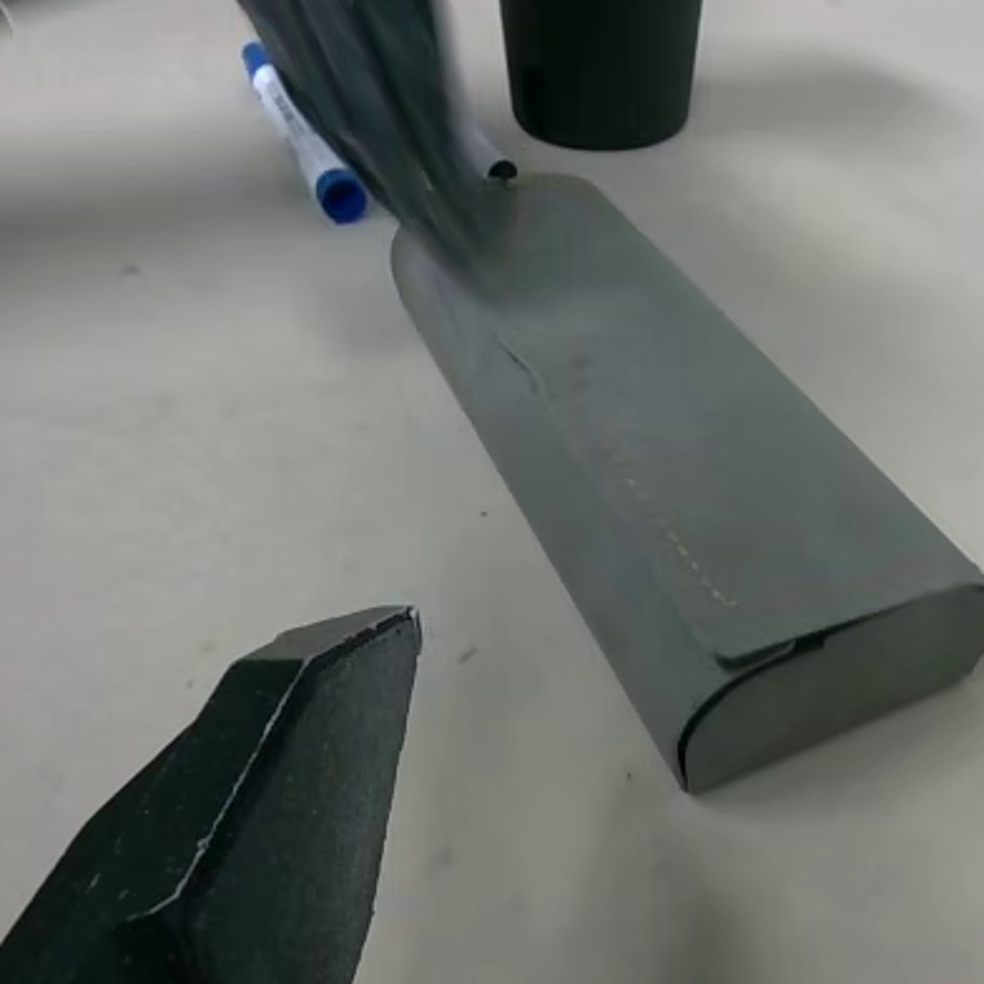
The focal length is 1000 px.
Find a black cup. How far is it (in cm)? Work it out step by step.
Location: (601, 28)
Edge pixels: (505, 40), (696, 40)
Apparent span = 696 - 505 = 191 px
Real span ≈ 5.4 cm
Distance = focal length · real span / apparent span = 1000 · 5.4 / 191 = 28.3 cm
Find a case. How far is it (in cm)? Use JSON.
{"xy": [704, 518], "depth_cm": 15.4}
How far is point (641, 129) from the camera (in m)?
0.294
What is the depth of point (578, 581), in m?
0.166
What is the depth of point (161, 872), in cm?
6.0
